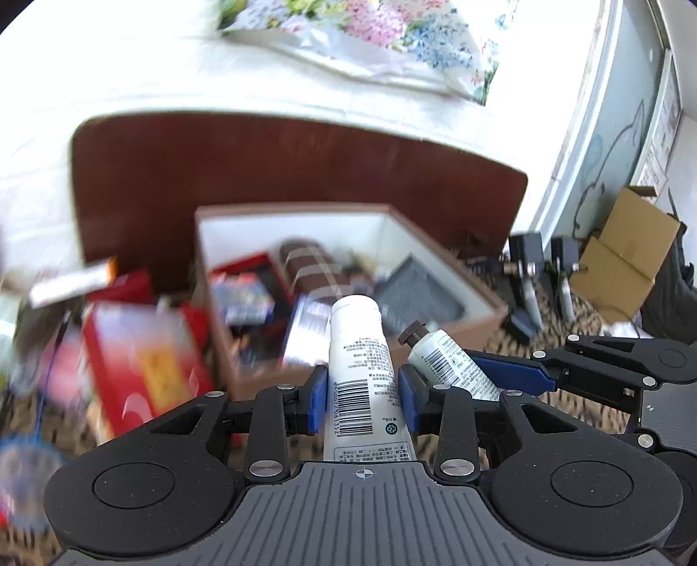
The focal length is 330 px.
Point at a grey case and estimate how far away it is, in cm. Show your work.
Pixel: (417, 292)
Edges: (404, 260), (425, 322)
Span in pixels = sqrt((425 - 404)^2 + (322 - 260)^2) = 65 px
Physical span ≈ 7.8 cm
Distance = focal length * physical span / span in pixels = 330 * 7.8 / 65 = 39.6 cm
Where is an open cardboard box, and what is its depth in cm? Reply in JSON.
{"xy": [465, 328], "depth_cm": 30.9}
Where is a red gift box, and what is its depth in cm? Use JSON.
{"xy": [144, 361], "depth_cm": 21.1}
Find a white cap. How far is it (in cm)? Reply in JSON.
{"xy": [356, 308], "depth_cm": 16.5}
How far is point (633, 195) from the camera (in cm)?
94.0
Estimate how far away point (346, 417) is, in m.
0.11
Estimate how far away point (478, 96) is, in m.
0.43
